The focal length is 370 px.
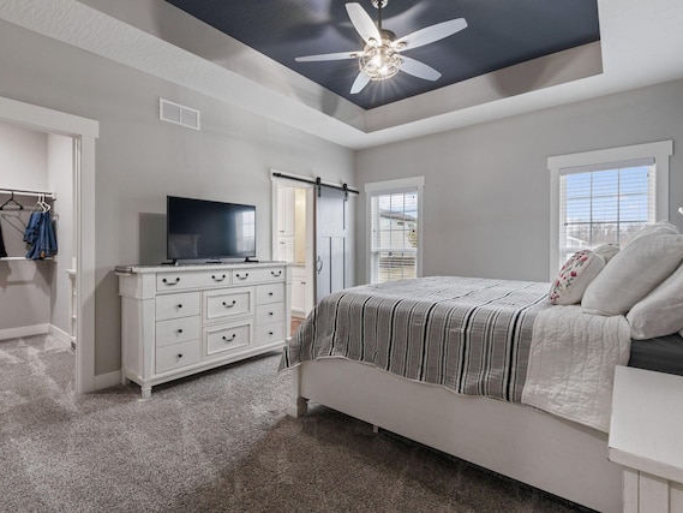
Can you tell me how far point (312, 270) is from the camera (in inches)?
194

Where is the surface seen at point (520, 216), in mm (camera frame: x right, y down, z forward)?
(1990, -441, 4149)

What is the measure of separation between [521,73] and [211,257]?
349cm

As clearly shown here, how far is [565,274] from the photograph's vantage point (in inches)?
77.6

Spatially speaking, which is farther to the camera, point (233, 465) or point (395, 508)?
point (233, 465)

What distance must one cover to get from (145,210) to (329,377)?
220 centimetres

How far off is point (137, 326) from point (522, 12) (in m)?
3.82

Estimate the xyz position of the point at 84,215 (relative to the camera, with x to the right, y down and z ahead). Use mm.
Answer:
(-2002, -317, 2785)

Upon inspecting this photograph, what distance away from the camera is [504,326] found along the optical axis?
1.70 metres

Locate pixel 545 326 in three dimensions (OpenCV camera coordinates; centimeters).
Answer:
(88, 30, 161)

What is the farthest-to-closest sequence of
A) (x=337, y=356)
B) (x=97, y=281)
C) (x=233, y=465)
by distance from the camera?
(x=97, y=281), (x=337, y=356), (x=233, y=465)

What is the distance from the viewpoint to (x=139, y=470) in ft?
6.03

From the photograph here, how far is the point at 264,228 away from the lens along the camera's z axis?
4.23 meters

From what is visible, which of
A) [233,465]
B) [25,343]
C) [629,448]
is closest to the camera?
[629,448]

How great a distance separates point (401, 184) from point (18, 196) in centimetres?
480

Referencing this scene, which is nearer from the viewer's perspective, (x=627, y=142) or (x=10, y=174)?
(x=627, y=142)

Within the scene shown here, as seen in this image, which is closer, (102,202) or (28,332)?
(102,202)

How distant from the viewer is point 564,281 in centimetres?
193

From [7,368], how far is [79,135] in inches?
88.3

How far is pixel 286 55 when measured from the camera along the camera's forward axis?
3456 millimetres

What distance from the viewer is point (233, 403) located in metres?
2.63

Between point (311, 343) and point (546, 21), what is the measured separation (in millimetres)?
3095

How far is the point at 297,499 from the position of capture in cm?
164
